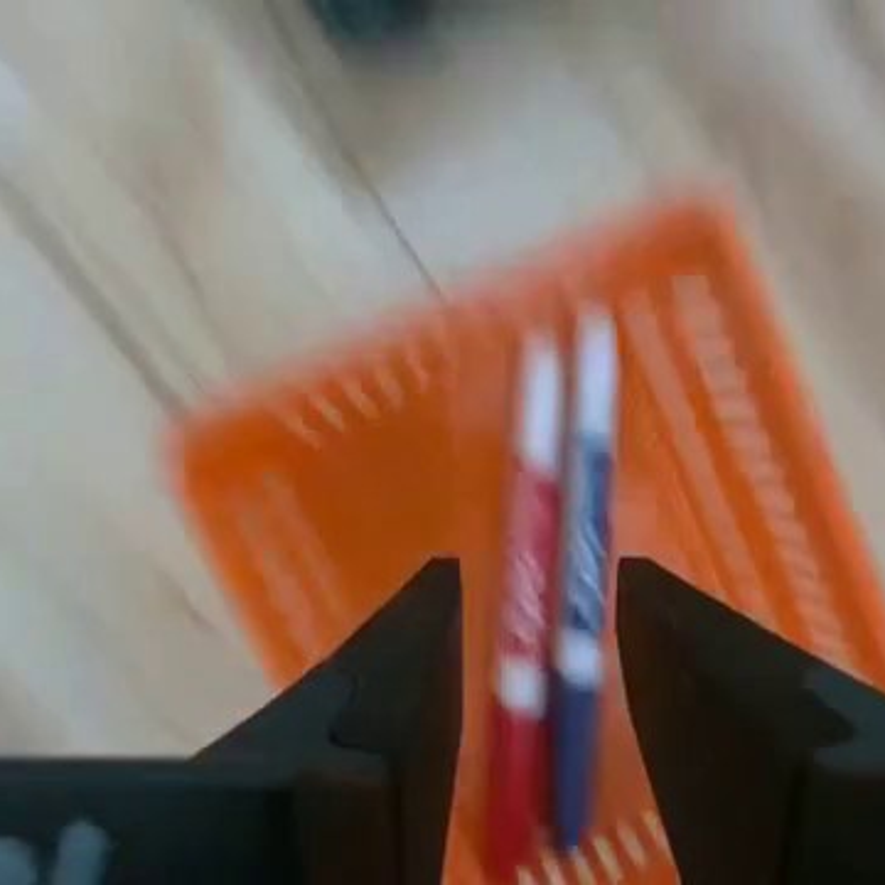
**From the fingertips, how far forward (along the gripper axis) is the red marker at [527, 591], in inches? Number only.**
3

